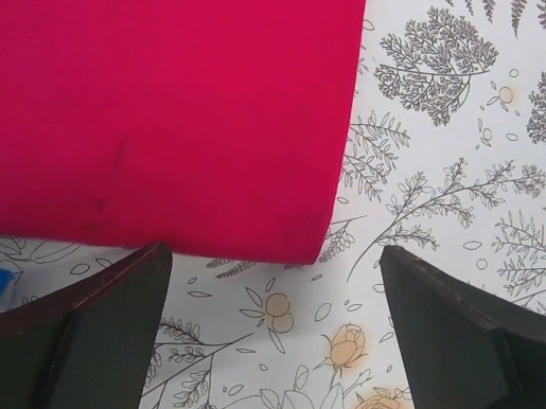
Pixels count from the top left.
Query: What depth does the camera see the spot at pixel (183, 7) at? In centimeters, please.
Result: 15.3 cm
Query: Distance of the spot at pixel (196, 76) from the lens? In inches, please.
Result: 6.0 in
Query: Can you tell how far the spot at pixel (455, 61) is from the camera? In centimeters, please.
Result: 20.8 cm
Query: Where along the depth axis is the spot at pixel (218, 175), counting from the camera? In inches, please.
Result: 6.1 in
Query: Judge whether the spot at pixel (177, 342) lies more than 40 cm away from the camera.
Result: no
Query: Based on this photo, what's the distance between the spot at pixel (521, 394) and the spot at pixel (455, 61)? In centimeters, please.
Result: 18.4 cm
